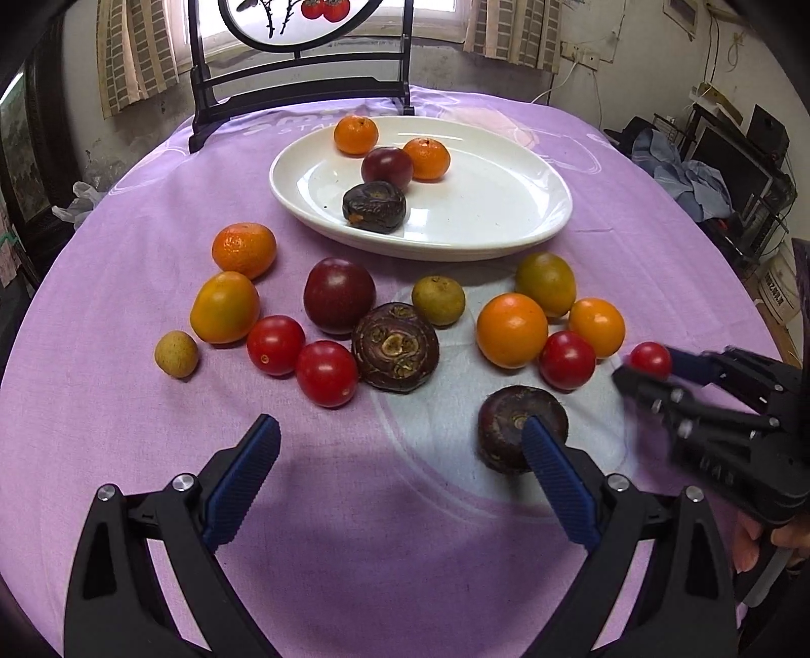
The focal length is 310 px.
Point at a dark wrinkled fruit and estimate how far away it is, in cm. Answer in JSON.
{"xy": [395, 348], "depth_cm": 14.1}
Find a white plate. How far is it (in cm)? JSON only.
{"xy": [501, 199], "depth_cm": 24.6}
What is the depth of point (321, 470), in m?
0.12
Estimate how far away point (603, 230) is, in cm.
25.1
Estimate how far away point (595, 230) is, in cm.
25.0
